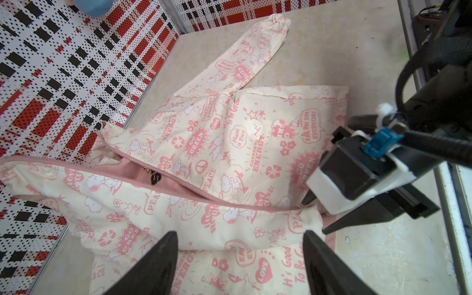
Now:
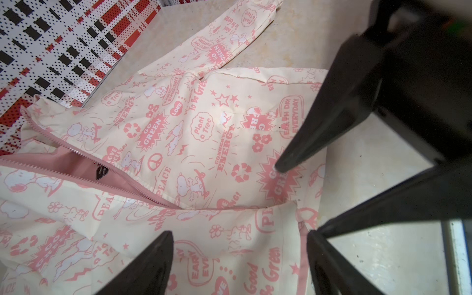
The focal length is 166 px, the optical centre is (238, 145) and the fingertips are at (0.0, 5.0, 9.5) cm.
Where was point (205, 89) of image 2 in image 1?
[239, 107]
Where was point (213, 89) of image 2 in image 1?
[244, 106]
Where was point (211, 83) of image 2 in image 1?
[242, 102]
